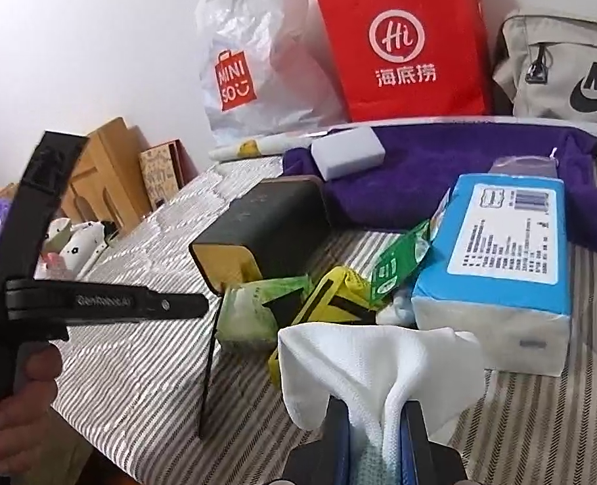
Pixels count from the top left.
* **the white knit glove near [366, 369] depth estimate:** 4.6 in
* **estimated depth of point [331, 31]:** 23.3 in
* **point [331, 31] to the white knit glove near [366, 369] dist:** 24.0 in
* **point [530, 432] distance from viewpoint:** 6.9 in
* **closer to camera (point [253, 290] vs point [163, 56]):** Point [253, 290]
